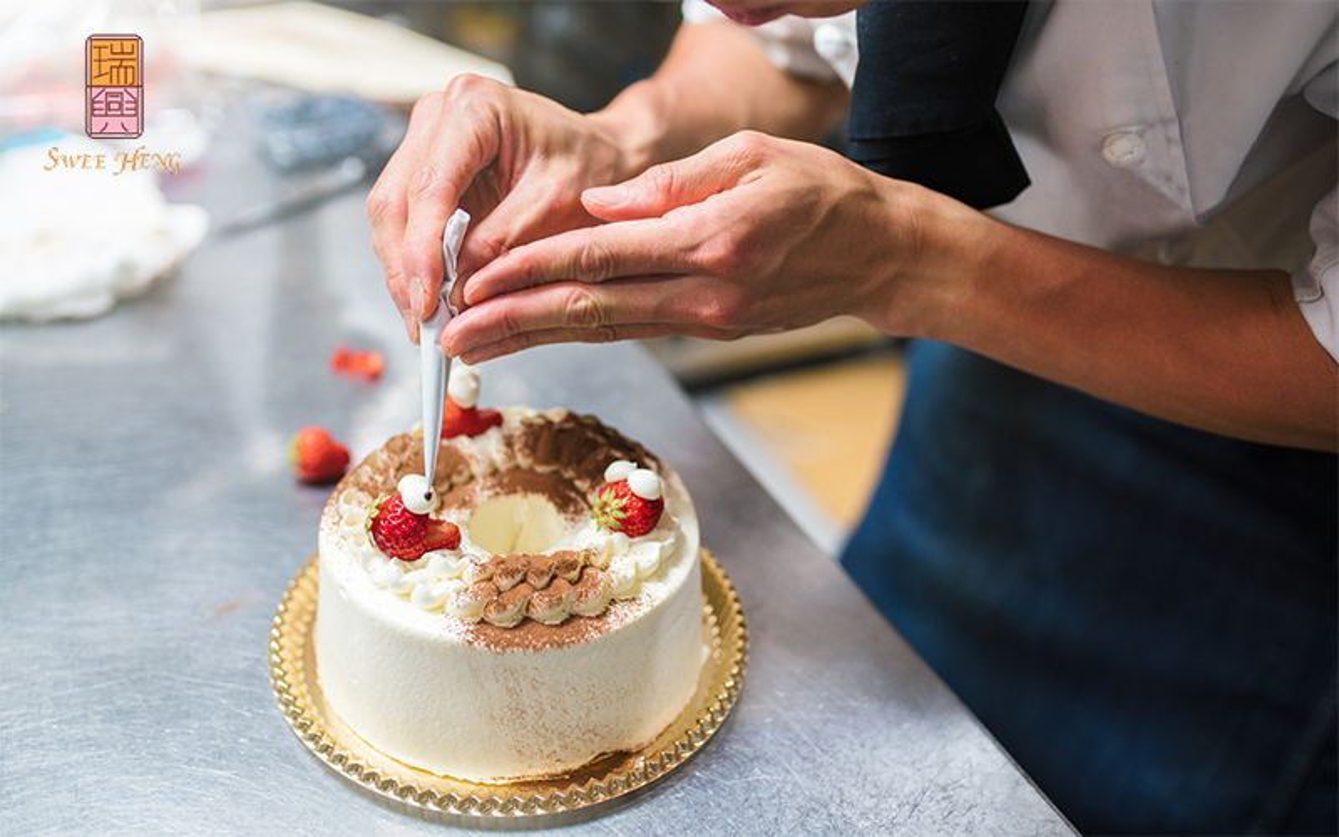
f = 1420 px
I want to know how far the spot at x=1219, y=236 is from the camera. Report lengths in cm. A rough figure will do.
The spot at x=1219, y=236 sits about 71cm away.
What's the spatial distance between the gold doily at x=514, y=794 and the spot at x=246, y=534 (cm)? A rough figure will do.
Roughly 23cm in a straight line.
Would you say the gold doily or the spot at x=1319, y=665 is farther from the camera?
the spot at x=1319, y=665
